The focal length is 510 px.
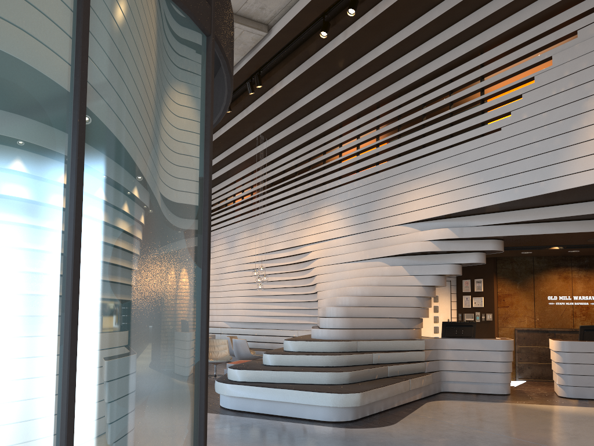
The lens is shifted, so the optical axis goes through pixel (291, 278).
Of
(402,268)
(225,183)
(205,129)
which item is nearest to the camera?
(205,129)

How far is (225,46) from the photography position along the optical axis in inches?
89.9

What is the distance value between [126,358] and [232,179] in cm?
1413

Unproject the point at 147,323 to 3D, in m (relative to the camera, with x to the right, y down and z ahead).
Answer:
(-0.46, 0.14, 1.63)

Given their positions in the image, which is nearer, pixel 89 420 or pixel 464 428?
pixel 89 420

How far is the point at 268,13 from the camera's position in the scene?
325 inches

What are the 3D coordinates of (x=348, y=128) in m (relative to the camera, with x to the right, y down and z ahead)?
(1.18, -3.05, 10.40)

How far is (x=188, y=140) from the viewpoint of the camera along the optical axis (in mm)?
1860

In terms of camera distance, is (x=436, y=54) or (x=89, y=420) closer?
(x=89, y=420)

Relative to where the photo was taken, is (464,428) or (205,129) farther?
(464,428)

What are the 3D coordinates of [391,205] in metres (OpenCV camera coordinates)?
(1.80, -1.30, 9.11)

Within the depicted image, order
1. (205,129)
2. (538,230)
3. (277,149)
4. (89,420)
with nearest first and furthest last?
(89,420)
(205,129)
(538,230)
(277,149)

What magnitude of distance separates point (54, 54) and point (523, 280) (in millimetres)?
10639

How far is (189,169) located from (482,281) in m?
10.0

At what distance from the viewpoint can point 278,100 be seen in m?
10.7

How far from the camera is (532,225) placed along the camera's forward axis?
766 cm

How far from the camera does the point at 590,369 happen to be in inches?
318

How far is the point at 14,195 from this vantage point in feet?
4.25

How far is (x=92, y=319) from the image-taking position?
1452mm

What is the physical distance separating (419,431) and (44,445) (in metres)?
5.04

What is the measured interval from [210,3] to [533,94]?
6.12 meters

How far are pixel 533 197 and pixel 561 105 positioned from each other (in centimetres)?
117

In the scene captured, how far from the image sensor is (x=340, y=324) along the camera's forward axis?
8187 mm
